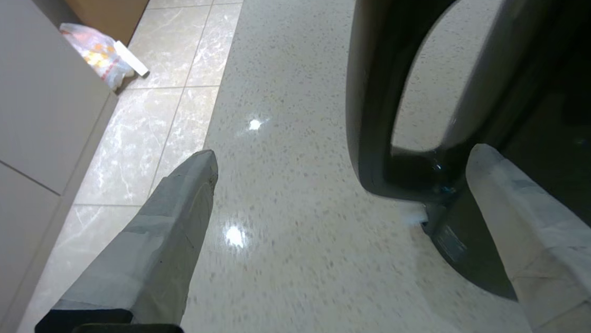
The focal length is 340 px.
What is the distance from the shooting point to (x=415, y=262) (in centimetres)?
25.3

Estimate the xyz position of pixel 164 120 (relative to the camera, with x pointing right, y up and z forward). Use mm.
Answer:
(-617, 213, 1676)

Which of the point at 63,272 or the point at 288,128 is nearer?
the point at 288,128

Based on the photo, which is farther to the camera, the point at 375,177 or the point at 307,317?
the point at 307,317

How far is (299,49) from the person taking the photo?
39.0 centimetres

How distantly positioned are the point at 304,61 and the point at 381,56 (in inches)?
11.14

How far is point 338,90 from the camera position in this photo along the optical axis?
1.151 ft

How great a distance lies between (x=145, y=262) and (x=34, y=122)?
1.580 meters

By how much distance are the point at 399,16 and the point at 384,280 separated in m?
0.204

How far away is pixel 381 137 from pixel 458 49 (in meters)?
0.277

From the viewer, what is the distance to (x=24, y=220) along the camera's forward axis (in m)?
1.299

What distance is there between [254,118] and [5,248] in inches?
53.32

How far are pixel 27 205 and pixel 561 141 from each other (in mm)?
1615

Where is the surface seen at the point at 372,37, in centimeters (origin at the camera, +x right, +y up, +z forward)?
(2.3, 3.8, 10.4)

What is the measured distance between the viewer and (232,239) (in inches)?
11.33

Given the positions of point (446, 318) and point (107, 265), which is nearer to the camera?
point (107, 265)

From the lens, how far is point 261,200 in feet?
0.990

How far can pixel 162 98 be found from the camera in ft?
5.770

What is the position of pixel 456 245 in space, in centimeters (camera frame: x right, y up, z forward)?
(10.6, -5.2, 21.9)

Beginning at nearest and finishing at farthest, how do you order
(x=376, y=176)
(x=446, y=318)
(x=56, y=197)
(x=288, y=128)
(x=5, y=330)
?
(x=376, y=176) → (x=446, y=318) → (x=288, y=128) → (x=5, y=330) → (x=56, y=197)

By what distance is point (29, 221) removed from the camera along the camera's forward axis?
1316 millimetres

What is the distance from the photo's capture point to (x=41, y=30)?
1.387 metres

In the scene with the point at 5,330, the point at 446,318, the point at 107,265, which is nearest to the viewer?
the point at 107,265
